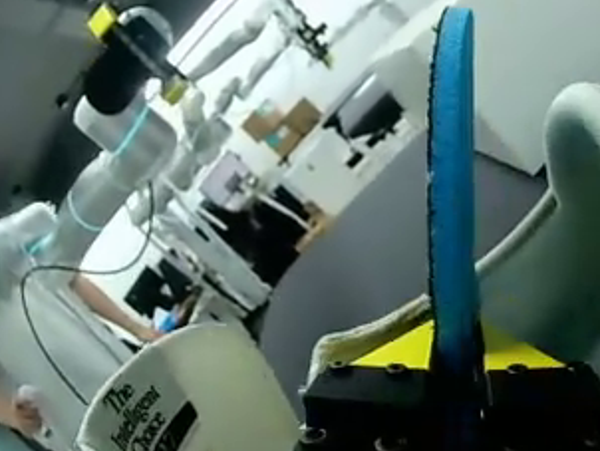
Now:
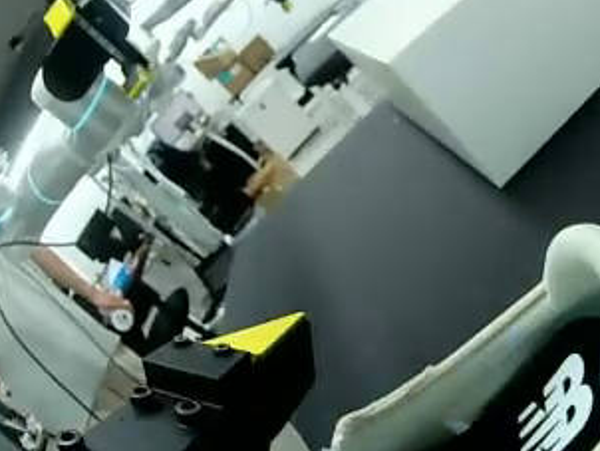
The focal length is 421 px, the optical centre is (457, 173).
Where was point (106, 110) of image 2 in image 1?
[147, 137]
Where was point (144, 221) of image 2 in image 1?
[192, 274]
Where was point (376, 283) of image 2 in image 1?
[411, 286]
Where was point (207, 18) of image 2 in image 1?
[252, 77]
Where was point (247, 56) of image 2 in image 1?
[294, 118]
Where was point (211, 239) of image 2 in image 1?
[259, 292]
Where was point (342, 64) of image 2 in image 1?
[388, 110]
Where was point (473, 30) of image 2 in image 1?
[492, 13]
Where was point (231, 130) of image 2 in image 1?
[280, 191]
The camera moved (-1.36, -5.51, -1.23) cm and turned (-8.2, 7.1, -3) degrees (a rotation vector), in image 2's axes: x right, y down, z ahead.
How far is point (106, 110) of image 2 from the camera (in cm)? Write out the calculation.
In image 1: (147, 137)
Lens distortion: too large to triangulate
Estimated depth ~ 43.4 cm
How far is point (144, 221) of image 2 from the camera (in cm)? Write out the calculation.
In image 1: (192, 274)
Lens distortion: too large to triangulate
Estimated depth ~ 170.5 cm
